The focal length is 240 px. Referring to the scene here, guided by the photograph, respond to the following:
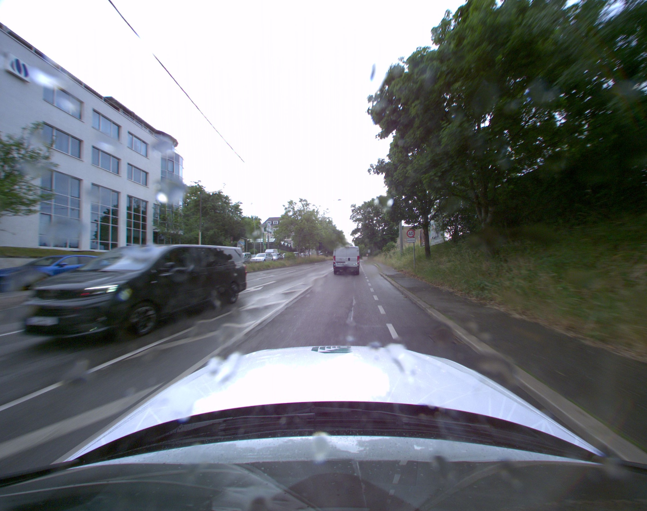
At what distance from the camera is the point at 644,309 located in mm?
3721

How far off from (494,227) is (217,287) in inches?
489

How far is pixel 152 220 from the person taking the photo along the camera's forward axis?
2803 centimetres

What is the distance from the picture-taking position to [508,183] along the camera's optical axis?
9394 millimetres

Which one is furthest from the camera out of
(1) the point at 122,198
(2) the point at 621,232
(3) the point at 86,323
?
(1) the point at 122,198

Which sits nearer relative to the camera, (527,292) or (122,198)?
(527,292)

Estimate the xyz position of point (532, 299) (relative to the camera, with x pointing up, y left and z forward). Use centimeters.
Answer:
(-102, -461, 547)

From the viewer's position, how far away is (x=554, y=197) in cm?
822

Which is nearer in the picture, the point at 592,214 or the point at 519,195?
the point at 592,214

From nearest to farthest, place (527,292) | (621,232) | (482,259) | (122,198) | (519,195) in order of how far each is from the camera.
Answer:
(527,292) < (621,232) < (482,259) < (519,195) < (122,198)

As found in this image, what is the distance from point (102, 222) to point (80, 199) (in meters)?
2.54

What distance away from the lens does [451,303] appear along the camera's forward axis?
22.0ft

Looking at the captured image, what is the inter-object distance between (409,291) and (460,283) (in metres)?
1.88

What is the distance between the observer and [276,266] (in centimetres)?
2925

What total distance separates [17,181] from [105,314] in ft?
57.3

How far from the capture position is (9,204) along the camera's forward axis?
13516 millimetres

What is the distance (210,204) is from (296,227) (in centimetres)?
1619

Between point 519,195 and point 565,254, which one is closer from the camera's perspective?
point 565,254

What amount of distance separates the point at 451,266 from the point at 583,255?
16.3 ft

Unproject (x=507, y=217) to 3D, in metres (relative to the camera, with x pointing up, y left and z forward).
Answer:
(1.80, -8.94, 12.07)

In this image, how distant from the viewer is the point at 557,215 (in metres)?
8.34

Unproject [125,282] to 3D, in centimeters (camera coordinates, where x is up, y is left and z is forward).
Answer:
(-52, 372, 444)

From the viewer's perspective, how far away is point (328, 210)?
61.6m
